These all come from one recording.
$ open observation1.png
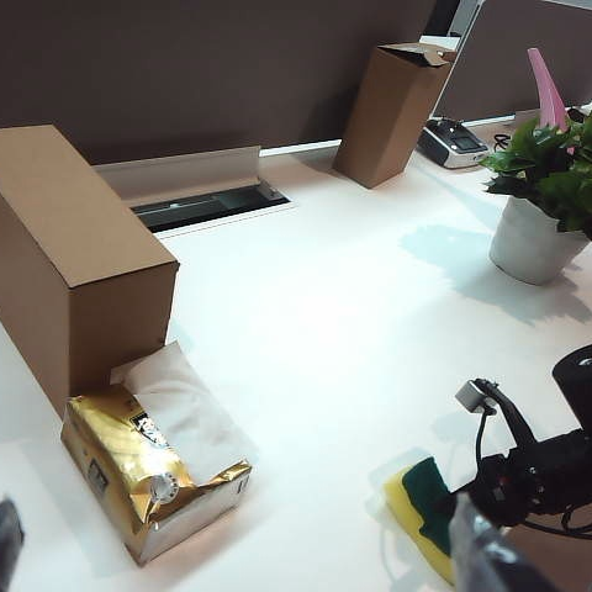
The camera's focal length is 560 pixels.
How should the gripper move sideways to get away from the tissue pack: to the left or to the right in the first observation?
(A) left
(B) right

(B) right

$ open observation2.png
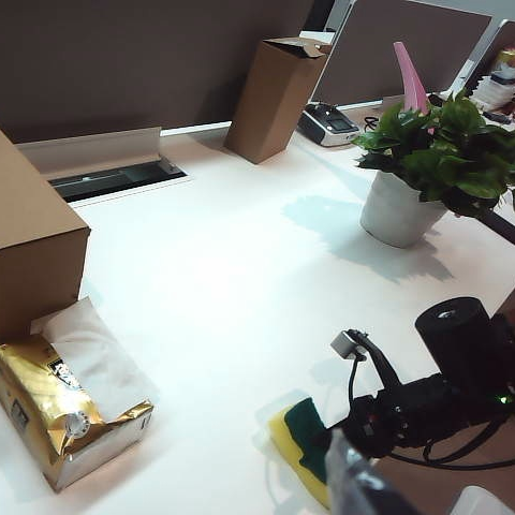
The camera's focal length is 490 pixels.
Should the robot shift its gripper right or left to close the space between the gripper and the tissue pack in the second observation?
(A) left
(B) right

(A) left

